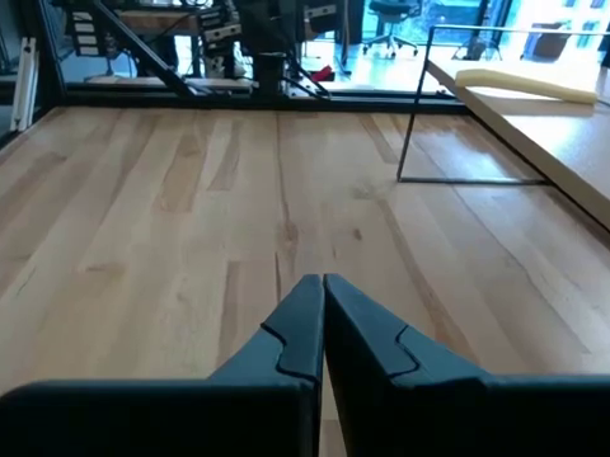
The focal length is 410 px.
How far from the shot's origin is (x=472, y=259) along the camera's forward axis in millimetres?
401

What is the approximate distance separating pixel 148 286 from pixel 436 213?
31.0 cm

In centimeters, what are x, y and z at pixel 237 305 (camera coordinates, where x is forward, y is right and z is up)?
(33.0, -5.5, -6.1)

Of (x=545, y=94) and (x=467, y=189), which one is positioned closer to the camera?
(x=545, y=94)

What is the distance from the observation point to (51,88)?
0.658 meters

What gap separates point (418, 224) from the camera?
0.446m

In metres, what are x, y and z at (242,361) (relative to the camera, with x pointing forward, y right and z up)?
(0.064, -0.010, -0.020)

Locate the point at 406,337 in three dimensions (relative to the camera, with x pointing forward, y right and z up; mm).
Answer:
(73, 17, -19)

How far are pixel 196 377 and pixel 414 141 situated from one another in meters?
0.492

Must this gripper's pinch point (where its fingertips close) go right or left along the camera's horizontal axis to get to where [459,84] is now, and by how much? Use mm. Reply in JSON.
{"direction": "right", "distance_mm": 131}

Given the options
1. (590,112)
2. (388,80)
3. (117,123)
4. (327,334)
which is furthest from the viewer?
(388,80)

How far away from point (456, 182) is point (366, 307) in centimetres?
48.6

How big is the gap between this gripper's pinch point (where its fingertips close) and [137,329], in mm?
239

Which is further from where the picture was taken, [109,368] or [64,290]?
[64,290]

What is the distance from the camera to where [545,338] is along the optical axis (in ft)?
1.064

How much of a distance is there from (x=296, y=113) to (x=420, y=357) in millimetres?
683

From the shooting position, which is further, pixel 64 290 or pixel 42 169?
pixel 42 169

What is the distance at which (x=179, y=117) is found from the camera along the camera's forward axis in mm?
665

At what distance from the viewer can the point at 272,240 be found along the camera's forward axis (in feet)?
1.330

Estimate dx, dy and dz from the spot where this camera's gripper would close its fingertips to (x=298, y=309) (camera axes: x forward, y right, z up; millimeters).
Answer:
(-25, -8, 2)

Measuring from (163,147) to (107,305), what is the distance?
0.304 meters

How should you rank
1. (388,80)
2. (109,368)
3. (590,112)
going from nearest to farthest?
1. (109,368)
2. (590,112)
3. (388,80)

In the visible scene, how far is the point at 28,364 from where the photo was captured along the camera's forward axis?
27.1 cm

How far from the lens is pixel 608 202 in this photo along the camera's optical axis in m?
0.206

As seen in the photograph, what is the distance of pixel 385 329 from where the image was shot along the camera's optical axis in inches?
2.99

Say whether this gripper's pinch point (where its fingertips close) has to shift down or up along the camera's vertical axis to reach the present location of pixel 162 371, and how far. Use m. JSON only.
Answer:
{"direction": "down", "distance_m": 0.078}

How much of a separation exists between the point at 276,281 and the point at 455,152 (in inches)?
15.02
